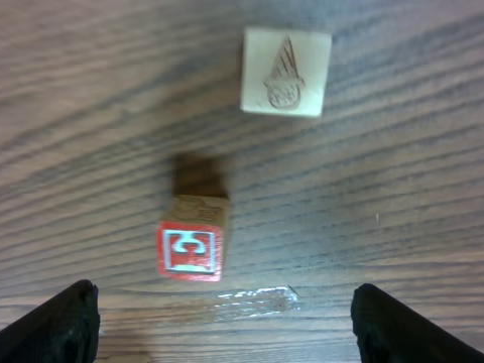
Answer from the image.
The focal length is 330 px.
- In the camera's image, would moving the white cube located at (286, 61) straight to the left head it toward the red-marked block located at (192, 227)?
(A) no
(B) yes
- (B)
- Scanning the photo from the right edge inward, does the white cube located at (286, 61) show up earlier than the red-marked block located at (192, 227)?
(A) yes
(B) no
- (A)
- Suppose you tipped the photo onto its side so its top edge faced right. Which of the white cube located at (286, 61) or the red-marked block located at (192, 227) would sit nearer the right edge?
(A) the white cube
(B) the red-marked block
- (A)
